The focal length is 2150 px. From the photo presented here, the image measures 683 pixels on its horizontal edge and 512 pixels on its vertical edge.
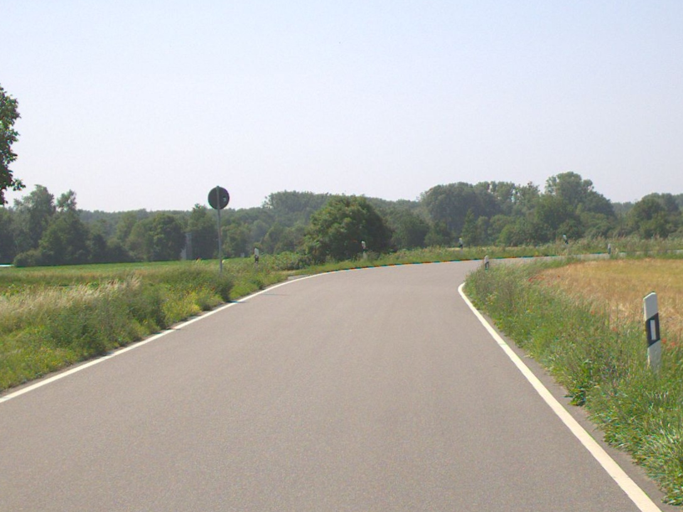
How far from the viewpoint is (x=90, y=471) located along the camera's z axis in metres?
14.7

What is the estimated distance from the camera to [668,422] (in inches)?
581

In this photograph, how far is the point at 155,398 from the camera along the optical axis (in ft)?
70.1

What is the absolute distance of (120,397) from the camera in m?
21.3

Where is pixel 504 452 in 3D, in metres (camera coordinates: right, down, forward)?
(1.19, 1.43, 15.70)

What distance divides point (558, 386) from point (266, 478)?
9068 mm

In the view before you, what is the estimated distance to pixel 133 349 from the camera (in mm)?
29671

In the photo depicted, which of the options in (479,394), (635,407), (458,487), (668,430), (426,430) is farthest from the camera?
(479,394)

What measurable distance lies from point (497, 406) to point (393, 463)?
5.03 meters

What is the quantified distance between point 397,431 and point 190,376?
23.8 feet

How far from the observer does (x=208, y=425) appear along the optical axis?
18.0 m

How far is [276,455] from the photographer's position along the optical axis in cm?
1549

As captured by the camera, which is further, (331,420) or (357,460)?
(331,420)

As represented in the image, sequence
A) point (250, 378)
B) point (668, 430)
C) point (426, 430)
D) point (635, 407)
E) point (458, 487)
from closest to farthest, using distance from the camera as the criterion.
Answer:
point (458, 487)
point (668, 430)
point (635, 407)
point (426, 430)
point (250, 378)

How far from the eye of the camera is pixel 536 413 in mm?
19266

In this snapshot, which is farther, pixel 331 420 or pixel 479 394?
pixel 479 394

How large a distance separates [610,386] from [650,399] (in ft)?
14.1

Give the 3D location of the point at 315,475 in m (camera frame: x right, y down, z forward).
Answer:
(-0.17, 1.44, 14.13)

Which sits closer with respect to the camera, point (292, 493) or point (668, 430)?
point (292, 493)

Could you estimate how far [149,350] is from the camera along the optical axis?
30.1m

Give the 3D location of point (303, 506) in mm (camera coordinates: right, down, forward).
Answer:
(-220, 1447, 12488)

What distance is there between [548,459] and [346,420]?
11.7ft

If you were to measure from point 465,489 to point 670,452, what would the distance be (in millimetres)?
1595
